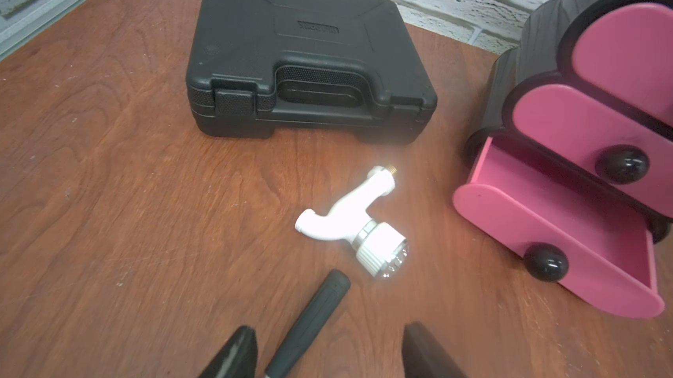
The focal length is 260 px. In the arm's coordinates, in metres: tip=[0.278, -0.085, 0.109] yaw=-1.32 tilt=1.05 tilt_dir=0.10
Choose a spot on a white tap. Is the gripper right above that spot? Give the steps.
White tap: at (353, 222)
Where the gripper would land: (297, 343)
Offset right in the image ~ 0.038 m
Offset up in the image ~ 0.079 m
Image right, in the arm's axes = (cos(yaw), sin(yaw)) = (cos(-1.32), sin(-1.32)) = (0.248, -0.969)
Image up, in the arm's axes = (-sin(yaw), cos(yaw)) = (0.969, 0.248)
Move = offset right * image right + offset up * image up = 0.038 * (0.248, -0.969) + 0.079 * (0.969, 0.248) = (0.086, -0.017) m
Target = tip + move = (0.278, -0.085) + (0.086, -0.017) = (0.364, -0.102) m
Length of the move = sqrt(0.086**2 + (-0.017)**2) = 0.088 m
Lined up (within 0.02 m)? 0.088 >= 0.02, so no
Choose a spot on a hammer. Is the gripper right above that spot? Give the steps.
Hammer: at (311, 319)
Where the gripper would land: (297, 343)
Offset right in the image ~ 0.009 m
Offset up in the image ~ 0.013 m
Image right, in the arm's axes = (cos(yaw), sin(yaw)) = (cos(-1.32), sin(-1.32)) = (0.248, -0.969)
Image up, in the arm's axes = (-sin(yaw), cos(yaw)) = (0.969, 0.248)
Move = offset right * image right + offset up * image up = 0.009 * (0.248, -0.969) + 0.013 * (0.969, 0.248) = (0.015, -0.005) m
Target = tip + move = (0.278, -0.085) + (0.015, -0.005) = (0.293, -0.090) m
Length of the move = sqrt(0.015**2 + (-0.005)**2) = 0.016 m
Lined up (within 0.02 m)? 0.016 < 0.02, so yes
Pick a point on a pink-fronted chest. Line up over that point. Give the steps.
Pink-fronted chest: at (634, 61)
Where the gripper would land: (297, 343)
Offset right in the image ~ 0.201 m
Offset up in the image ~ 0.152 m
Image right, in the arm's axes = (cos(yaw), sin(yaw)) = (cos(-1.32), sin(-1.32)) = (0.248, -0.969)
Image up, in the arm's axes = (-sin(yaw), cos(yaw)) = (0.969, 0.248)
Move = offset right * image right + offset up * image up = 0.201 * (0.248, -0.969) + 0.152 * (0.969, 0.248) = (0.197, -0.157) m
Target = tip + move = (0.278, -0.085) + (0.197, -0.157) = (0.475, -0.242) m
Length of the move = sqrt(0.197**2 + (-0.157)**2) = 0.252 m
Lined up before moving (within 0.02 m)? 0.252 >= 0.02, so no
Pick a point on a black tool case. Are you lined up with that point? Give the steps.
Black tool case: at (308, 50)
Where the gripper would land: (297, 343)
Offset right in the image ~ -0.012 m (measured parallel to the ground, though from here the point appears right of the landing spot)
Offset up in the image ~ 0.225 m
Image right, in the arm's axes = (cos(yaw), sin(yaw)) = (cos(-1.32), sin(-1.32)) = (0.248, -0.969)
Image up, in the arm's axes = (-sin(yaw), cos(yaw)) = (0.969, 0.248)
Move = offset right * image right + offset up * image up = -0.012 * (0.248, -0.969) + 0.225 * (0.969, 0.248) = (0.215, 0.067) m
Target = tip + move = (0.278, -0.085) + (0.215, 0.067) = (0.493, -0.018) m
Length of the move = sqrt(0.215**2 + 0.067**2) = 0.225 m
Lined up (within 0.02 m)? 0.225 >= 0.02, so no
